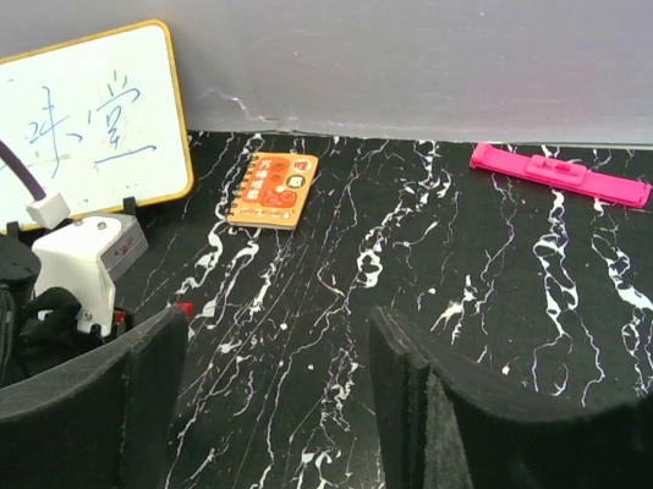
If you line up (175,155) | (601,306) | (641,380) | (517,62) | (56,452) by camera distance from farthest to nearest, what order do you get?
1. (175,155)
2. (517,62)
3. (601,306)
4. (641,380)
5. (56,452)

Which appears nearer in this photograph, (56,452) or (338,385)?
(56,452)

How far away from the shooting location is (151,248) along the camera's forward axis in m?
0.53

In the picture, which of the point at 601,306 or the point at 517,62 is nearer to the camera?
the point at 601,306

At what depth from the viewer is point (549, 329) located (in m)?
0.39

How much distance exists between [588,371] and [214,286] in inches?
13.09

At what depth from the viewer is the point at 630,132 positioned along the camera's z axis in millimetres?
496

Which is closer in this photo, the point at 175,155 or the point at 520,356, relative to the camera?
the point at 520,356

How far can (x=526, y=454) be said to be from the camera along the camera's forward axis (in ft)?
0.18

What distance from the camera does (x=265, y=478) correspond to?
35.5 cm

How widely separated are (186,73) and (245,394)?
0.41 metres

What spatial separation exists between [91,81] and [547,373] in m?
0.56

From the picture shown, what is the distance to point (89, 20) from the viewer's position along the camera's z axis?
1.916ft

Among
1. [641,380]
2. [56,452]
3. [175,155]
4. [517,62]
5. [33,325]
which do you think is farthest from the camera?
[175,155]

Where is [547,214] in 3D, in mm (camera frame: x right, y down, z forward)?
(205, -28, 458)

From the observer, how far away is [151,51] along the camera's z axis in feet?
1.80

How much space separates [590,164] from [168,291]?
439mm

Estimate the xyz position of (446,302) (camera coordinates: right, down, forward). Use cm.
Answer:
(10.4, 5.0, 42.0)

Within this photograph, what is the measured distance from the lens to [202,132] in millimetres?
638

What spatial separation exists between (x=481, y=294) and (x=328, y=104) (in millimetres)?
294

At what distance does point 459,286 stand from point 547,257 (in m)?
0.08

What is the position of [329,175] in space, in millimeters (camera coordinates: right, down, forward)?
(3, -77, 543)

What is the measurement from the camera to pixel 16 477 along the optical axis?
0.06 meters
